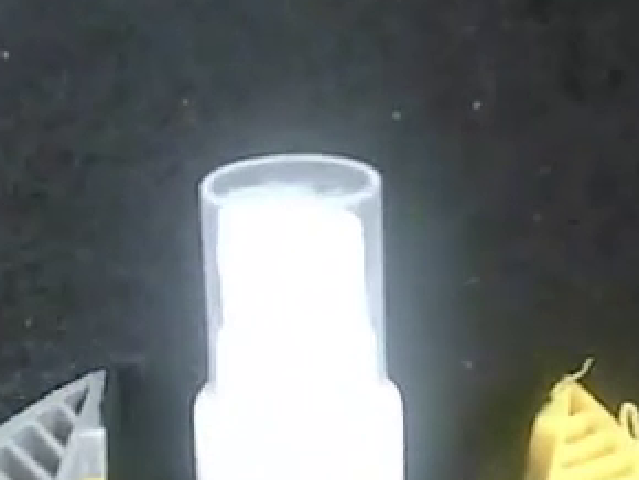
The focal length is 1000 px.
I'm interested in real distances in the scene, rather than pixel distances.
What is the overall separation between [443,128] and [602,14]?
0.060ft

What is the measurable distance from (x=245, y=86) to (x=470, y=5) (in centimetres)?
2.3

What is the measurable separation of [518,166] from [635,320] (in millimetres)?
24

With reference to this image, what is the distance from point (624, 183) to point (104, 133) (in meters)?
0.054

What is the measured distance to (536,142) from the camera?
0.105m

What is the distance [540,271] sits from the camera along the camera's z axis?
0.366ft

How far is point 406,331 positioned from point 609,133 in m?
0.030

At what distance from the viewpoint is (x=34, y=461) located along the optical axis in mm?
103

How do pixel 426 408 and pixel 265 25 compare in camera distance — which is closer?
pixel 265 25

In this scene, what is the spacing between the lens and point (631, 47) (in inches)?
4.05

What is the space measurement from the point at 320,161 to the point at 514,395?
0.122ft

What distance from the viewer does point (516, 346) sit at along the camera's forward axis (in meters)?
0.115

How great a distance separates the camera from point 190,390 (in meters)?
0.112

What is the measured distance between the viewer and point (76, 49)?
95 millimetres

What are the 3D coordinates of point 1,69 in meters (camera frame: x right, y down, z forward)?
(-0.031, -0.016, 0.095)

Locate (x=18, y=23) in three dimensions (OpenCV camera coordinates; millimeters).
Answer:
(-28, -21, 93)

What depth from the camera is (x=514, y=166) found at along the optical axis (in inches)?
4.18

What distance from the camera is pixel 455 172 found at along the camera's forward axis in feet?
0.346

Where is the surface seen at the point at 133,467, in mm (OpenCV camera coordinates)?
(-22, 26, 115)
